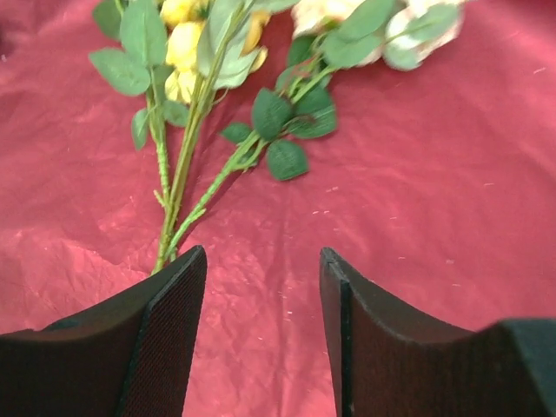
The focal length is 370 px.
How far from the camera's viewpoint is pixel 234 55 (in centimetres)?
27.6

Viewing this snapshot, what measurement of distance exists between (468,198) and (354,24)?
0.163m

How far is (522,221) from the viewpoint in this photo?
29.6cm

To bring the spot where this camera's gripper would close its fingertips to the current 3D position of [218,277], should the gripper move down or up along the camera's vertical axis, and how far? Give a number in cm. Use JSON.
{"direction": "down", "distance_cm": 3.5}

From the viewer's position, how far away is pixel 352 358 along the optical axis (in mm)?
82

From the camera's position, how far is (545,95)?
1.003ft

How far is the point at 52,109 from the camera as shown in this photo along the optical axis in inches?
12.31

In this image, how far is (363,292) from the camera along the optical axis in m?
0.095

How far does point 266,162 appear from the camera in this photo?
12.05 inches

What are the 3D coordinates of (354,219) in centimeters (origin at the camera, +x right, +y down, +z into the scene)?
(6.1, 0.9, 29.7)

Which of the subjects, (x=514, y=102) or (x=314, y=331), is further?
(x=514, y=102)

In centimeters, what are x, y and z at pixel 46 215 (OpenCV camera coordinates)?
(-18.1, 0.6, 28.9)

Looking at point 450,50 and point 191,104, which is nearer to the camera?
point 191,104

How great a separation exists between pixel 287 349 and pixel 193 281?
0.182 metres

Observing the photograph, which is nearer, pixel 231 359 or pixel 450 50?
pixel 231 359

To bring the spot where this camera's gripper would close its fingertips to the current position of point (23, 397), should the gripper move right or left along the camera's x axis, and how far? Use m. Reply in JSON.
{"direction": "left", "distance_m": 0.026}

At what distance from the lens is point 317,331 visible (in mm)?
281

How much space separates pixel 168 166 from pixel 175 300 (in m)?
0.221

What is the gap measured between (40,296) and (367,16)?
0.325 meters

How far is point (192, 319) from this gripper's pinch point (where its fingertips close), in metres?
0.040

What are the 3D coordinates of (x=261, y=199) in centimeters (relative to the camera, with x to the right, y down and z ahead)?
(-1.4, -0.7, 30.0)

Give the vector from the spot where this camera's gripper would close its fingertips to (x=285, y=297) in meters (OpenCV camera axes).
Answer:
(0.012, 0.049, 0.137)

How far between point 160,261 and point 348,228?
0.147m

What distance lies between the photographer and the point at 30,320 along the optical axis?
28.1 centimetres

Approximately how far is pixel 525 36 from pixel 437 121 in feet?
0.323
